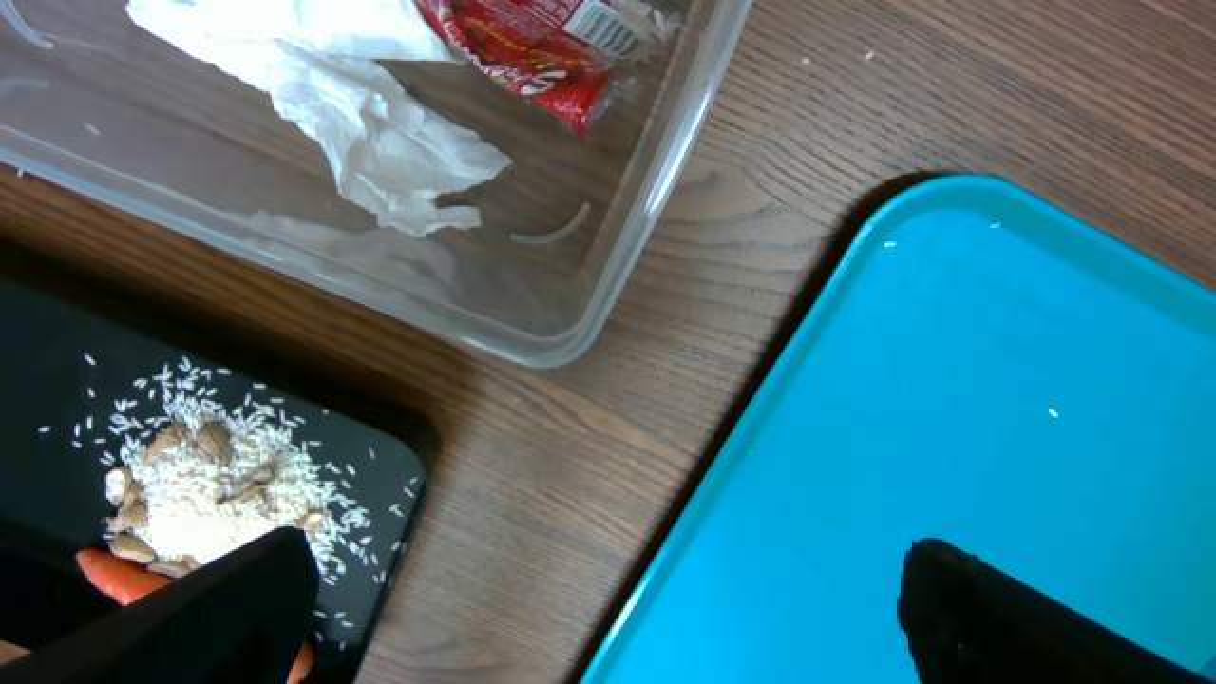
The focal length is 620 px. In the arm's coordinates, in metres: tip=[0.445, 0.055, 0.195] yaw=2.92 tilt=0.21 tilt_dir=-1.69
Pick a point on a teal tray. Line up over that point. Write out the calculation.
Teal tray: pixel (981, 411)
Spot straight below the gripper: (618, 310)
Gap right in the image ≈ 0.173 m
Gap up in the image ≈ -0.045 m
Image right, in the arm's axes = (cos(yaw), sin(yaw)) = (cos(2.92), sin(2.92)) = (-0.976, 0.220)
Image up, in the arm's axes = (-sin(yaw), cos(yaw)) = (-0.220, -0.976)
Move = gap right × image right + gap up × image up = 0.173 × (-0.976, 0.220) + (-0.045) × (-0.220, -0.976) = (-0.159, 0.082) m
New position = tip + move = (0.445, 0.055) + (-0.159, 0.082) = (0.286, 0.137) m
Distance to move = √((-0.159)² + 0.082²) = 0.179 m
Already lined up (within 0.02 m)? 0.179 ≥ 0.02, so no
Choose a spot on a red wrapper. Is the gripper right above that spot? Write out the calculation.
Red wrapper: pixel (546, 46)
Spot straight below the gripper: (618, 310)
Gap right in the image ≈ -0.027 m
Gap up in the image ≈ 0.105 m
Image right, in the arm's axes = (cos(yaw), sin(yaw)) = (cos(2.92), sin(2.92)) = (-0.976, 0.220)
Image up, in the arm's axes = (-sin(yaw), cos(yaw)) = (-0.220, -0.976)
Move = gap right × image right + gap up × image up = -0.027 × (-0.976, 0.220) + 0.105 × (-0.220, -0.976) = (0.003, -0.108) m
New position = tip + move = (0.445, 0.055) + (0.003, -0.108) = (0.448, -0.053) m
Distance to move = √(0.003² + (-0.108)²) = 0.108 m
Lined up (within 0.02 m)? 0.108 ≥ 0.02, so no
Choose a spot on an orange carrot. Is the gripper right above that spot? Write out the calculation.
Orange carrot: pixel (116, 576)
Spot straight below the gripper: (618, 310)
Gap right in the image ≈ -0.259 m
Gap up in the image ≈ -0.143 m
Image right, in the arm's axes = (cos(yaw), sin(yaw)) = (cos(2.92), sin(2.92)) = (-0.976, 0.220)
Image up, in the arm's axes = (-sin(yaw), cos(yaw)) = (-0.220, -0.976)
Move = gap right × image right + gap up × image up = -0.259 × (-0.976, 0.220) + (-0.143) × (-0.220, -0.976) = (0.284, 0.083) m
New position = tip + move = (0.445, 0.055) + (0.284, 0.083) = (0.729, 0.138) m
Distance to move = √(0.284² + 0.083²) = 0.296 m
Lined up (within 0.02 m)? 0.296 ≥ 0.02, so no
